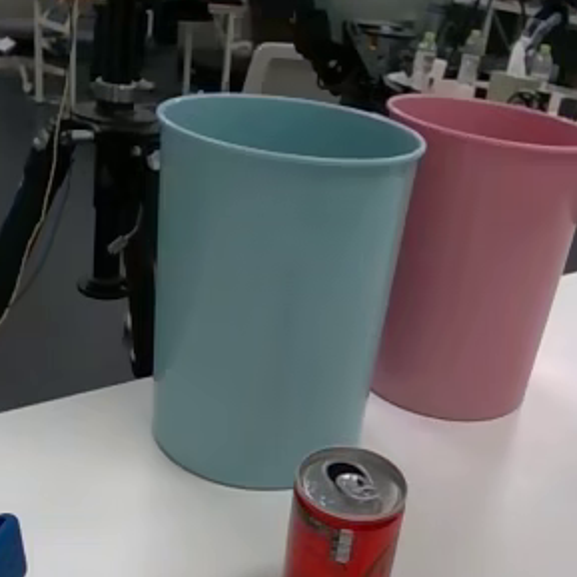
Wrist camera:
Between the blue bin at pixel (274, 288) and the can at pixel (340, 564), the distance is 16 centimeters.
Of the blue bin and the can, the shallower in depth is the can.
The estimated length of the blue bin is 27 centimeters.
The real width of the blue bin is roughly 14 centimeters.
